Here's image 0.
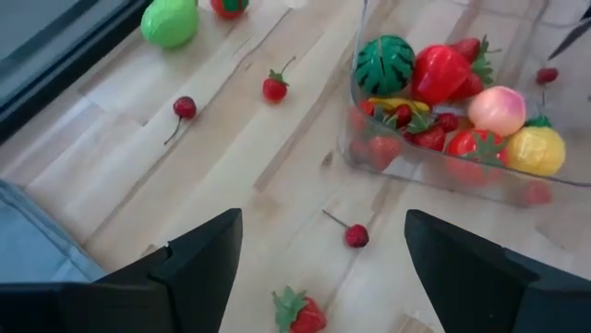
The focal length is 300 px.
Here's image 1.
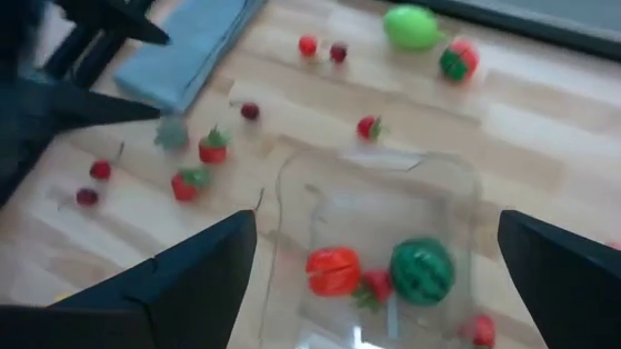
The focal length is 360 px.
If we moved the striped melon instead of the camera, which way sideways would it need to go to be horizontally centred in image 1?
Left

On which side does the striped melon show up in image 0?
Right

